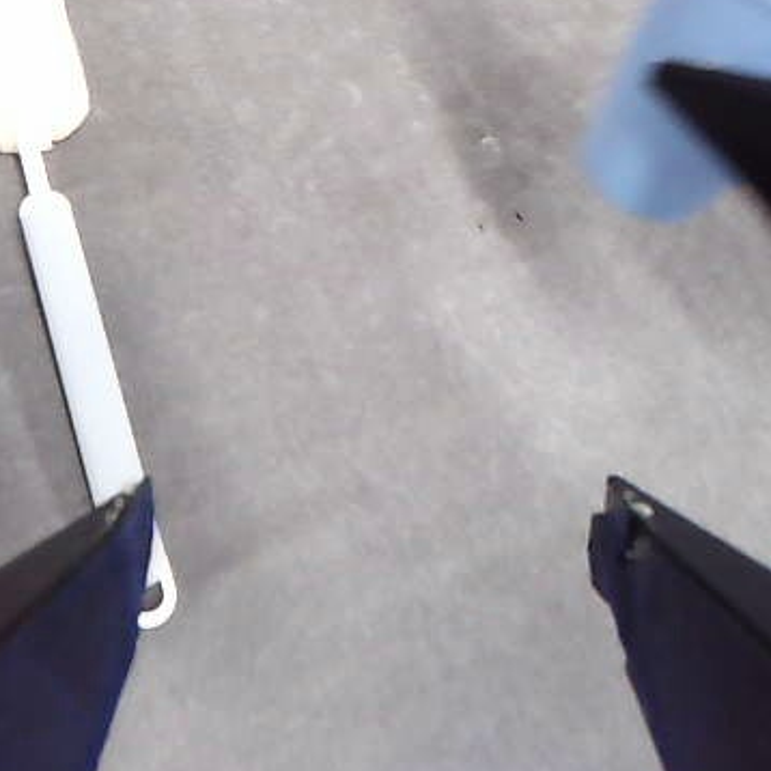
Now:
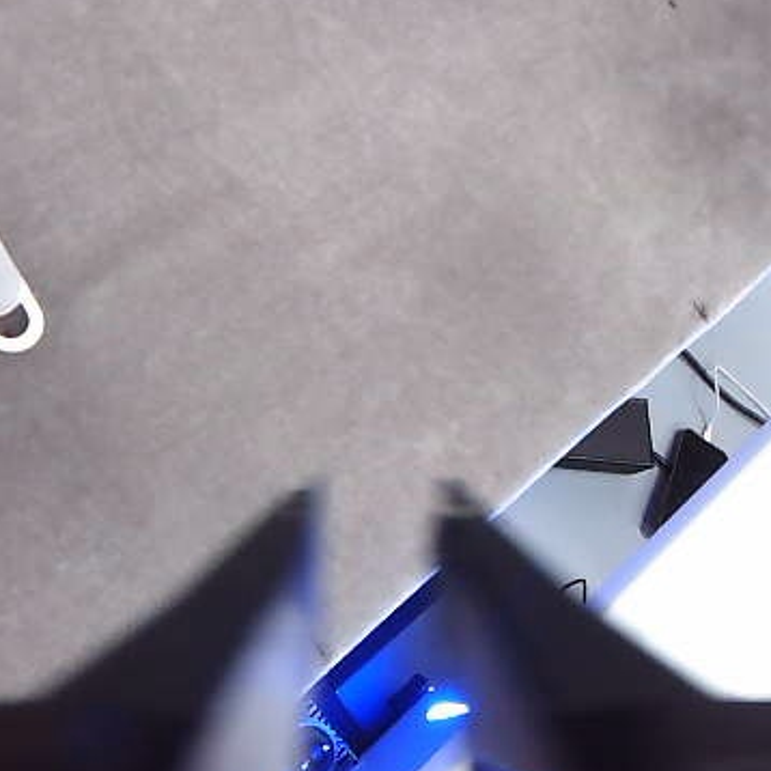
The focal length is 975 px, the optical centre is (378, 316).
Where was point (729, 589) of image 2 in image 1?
out of view
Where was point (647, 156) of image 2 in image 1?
[762, 517]
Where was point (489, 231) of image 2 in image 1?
hidden
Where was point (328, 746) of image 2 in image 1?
out of view
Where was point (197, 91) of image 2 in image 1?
[347, 399]
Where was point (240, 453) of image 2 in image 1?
[330, 766]
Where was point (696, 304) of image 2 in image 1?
out of view
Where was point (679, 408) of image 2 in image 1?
hidden
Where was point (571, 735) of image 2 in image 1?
on the gripper
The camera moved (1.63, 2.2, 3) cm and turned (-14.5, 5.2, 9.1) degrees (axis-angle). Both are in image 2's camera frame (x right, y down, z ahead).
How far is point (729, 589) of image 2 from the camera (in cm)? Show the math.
Match in image 1: out of view, so can't triangulate
Depth by eye ≈ 37.8 cm
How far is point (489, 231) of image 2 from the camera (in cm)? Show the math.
Match in image 1: hidden, so can't triangulate
Depth by eye ≈ 39.6 cm
